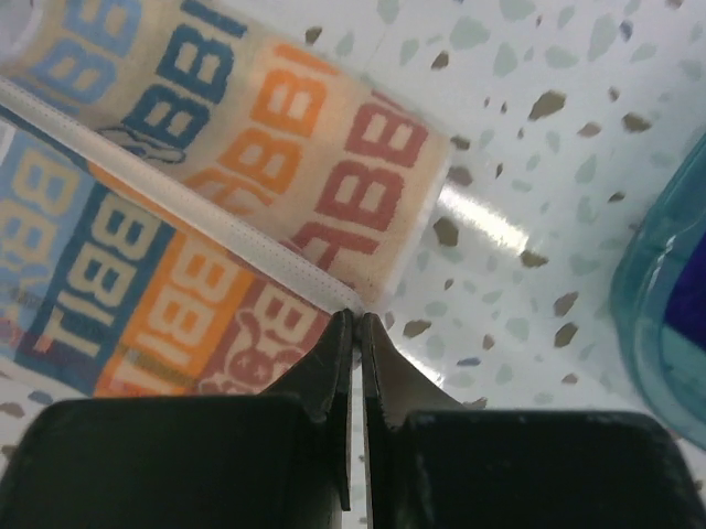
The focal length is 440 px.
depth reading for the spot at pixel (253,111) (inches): 9.6
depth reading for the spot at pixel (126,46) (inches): 9.6
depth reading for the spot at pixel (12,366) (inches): 12.4
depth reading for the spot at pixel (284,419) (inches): 1.5
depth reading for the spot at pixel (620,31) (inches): 10.5
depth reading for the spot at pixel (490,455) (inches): 1.2
